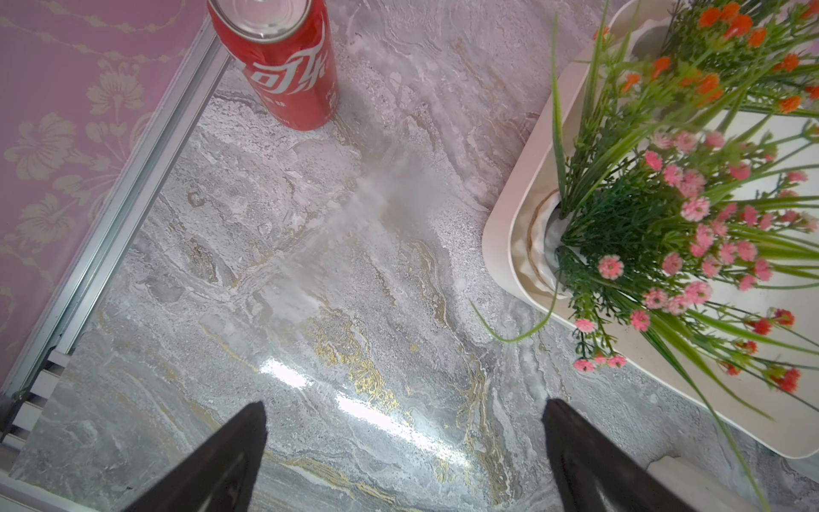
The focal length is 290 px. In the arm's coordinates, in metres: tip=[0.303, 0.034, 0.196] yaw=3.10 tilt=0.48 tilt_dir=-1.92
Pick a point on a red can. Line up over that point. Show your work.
Red can: at (284, 61)
Spot straight below the gripper: (376, 306)
Gap right in the picture ≈ -0.057 m
Gap up in the picture ≈ 0.151 m
Picture right, in the arm's axes = (cos(yaw), sin(yaw)) = (cos(3.10), sin(3.10)) = (-0.999, 0.042)
Picture up, in the arm's axes = (-sin(yaw), cos(yaw)) = (-0.042, -0.999)
Move = gap right * picture right + gap up * picture up = -0.057 * (-0.999, 0.042) + 0.151 * (-0.042, -0.999) = (0.051, -0.153) m
Target = tip + move = (0.303, 0.034) + (0.051, -0.153) = (0.354, -0.119) m
Distance to move = sqrt(0.051^2 + (-0.153)^2) = 0.161 m
Already lined up (within 0.02 m)? 0.161 >= 0.02, so no
